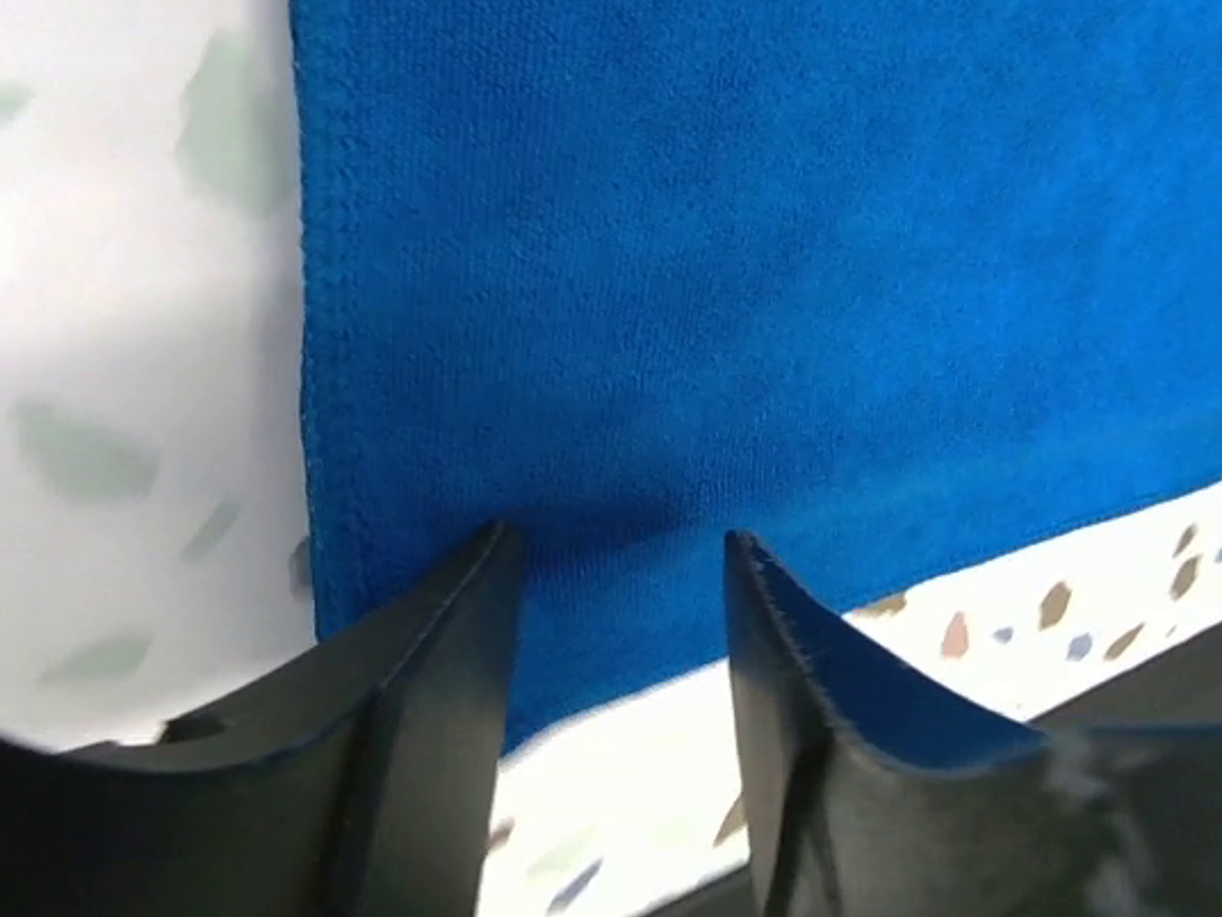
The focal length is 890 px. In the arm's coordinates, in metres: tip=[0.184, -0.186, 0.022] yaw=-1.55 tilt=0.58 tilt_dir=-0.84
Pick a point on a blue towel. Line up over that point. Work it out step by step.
Blue towel: pixel (892, 208)
Going straight down, the gripper lands at: (598, 518)
Offset right in the picture: about 0.057 m
Offset up in the picture: about 0.048 m
Picture right, in the arm's axes = (cos(yaw), sin(yaw)) = (cos(-1.55), sin(-1.55)) = (0.021, -1.000)
Picture up, in the arm's axes = (-sin(yaw), cos(yaw)) = (1.000, 0.021)
Move = offset right * picture right + offset up * picture up = 0.057 * (0.021, -1.000) + 0.048 * (1.000, 0.021) = (0.049, -0.056) m
New position = tip + move = (0.184, -0.186) + (0.049, -0.056) = (0.233, -0.242) m
Length of the move = sqrt(0.049^2 + (-0.056)^2) = 0.074 m
Lined up before the move (within 0.02 m)? 0.074 >= 0.02, so no
